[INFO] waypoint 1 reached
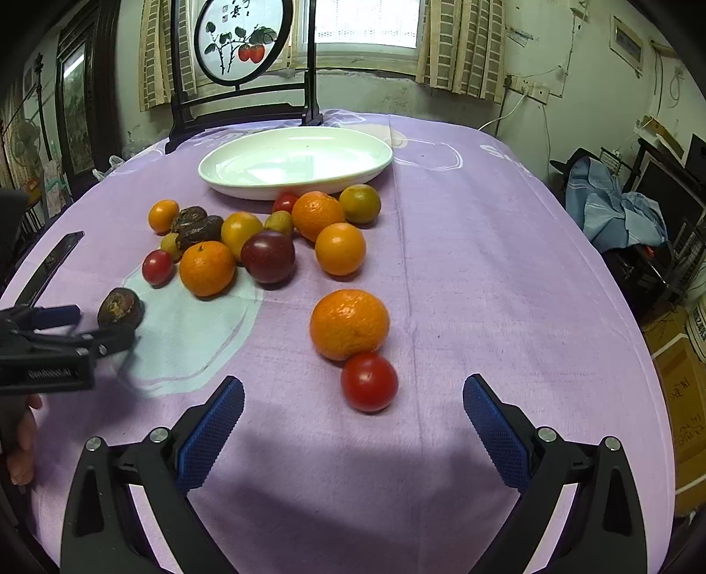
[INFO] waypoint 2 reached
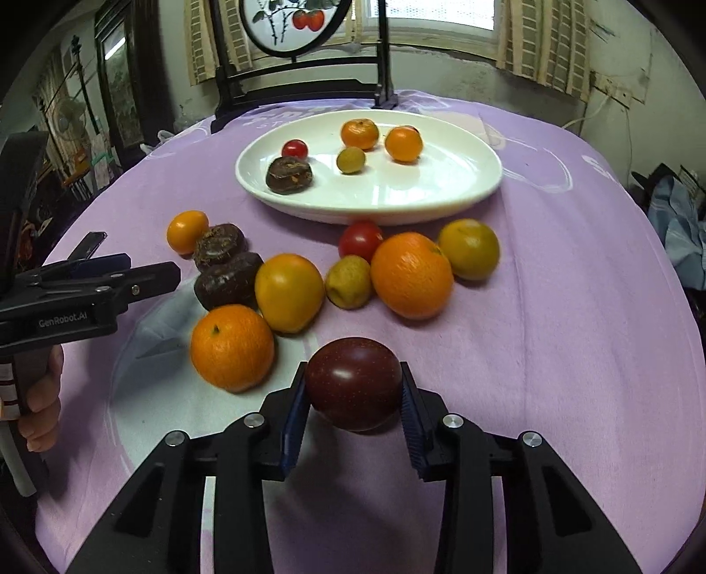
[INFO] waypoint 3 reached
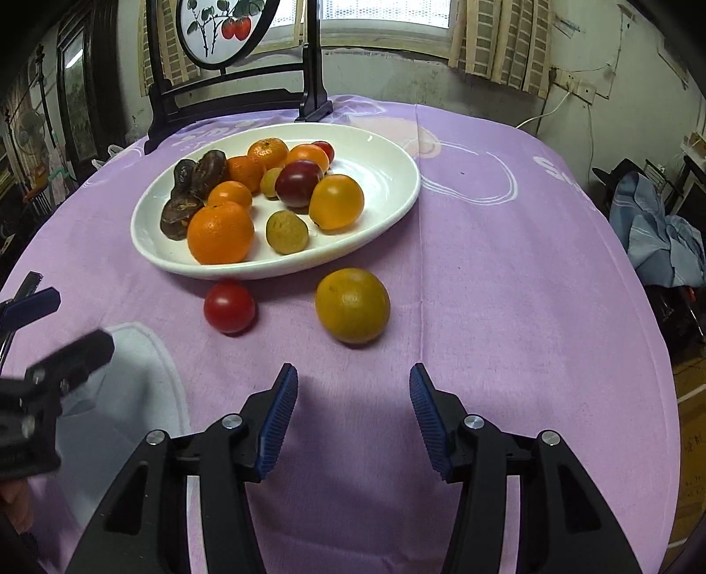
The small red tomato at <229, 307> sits 13.3 centimetres from the camera.
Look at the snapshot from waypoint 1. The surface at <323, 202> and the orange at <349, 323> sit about 11.6 centimetres from each other.
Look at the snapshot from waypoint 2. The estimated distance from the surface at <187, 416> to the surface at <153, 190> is 33.8 centimetres.
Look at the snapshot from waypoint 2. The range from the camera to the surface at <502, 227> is 19.1 centimetres.
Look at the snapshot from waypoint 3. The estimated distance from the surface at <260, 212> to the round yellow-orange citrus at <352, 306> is 13.5 centimetres.
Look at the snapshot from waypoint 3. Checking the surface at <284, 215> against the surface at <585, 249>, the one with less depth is the surface at <284, 215>.
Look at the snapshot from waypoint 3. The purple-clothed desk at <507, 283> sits 16.8 centimetres from the camera.
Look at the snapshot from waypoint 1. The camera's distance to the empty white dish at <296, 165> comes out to 33.5 centimetres.
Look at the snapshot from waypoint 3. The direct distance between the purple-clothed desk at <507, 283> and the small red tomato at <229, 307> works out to 17.7 centimetres.
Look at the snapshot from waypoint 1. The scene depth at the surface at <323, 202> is 20.4 centimetres.
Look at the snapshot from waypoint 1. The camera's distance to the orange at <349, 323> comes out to 13.3 centimetres.
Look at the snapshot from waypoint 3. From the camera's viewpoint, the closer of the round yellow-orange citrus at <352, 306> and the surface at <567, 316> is the round yellow-orange citrus at <352, 306>.
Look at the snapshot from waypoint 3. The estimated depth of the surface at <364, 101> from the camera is 41.9 centimetres.
